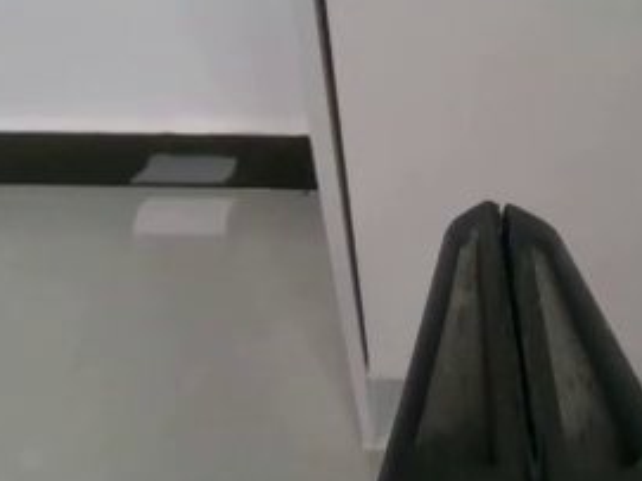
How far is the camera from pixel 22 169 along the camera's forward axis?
635 millimetres

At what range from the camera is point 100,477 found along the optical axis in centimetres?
50.7

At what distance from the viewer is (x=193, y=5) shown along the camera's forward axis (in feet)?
1.674

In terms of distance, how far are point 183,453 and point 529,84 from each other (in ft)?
1.173

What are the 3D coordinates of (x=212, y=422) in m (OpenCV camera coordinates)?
(-0.069, 0.121, 0.523)

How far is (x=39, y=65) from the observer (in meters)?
0.560

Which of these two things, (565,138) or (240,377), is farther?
(240,377)

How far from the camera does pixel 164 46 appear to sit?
538mm

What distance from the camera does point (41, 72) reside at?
564mm

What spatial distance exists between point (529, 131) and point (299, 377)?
312 millimetres

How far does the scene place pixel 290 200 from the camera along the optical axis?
2.059ft

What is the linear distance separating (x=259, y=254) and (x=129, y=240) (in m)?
0.099

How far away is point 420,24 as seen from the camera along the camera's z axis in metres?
0.236

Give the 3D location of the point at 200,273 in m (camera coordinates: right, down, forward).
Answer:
(-0.086, 0.025, 0.590)

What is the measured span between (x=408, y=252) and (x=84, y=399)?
0.303 m

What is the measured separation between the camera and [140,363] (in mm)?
551

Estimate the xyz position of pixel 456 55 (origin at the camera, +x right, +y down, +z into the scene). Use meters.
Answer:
(0.044, -0.059, 0.244)

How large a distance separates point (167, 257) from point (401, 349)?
0.866ft

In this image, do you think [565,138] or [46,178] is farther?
[46,178]

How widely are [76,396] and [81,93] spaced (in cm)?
21.1
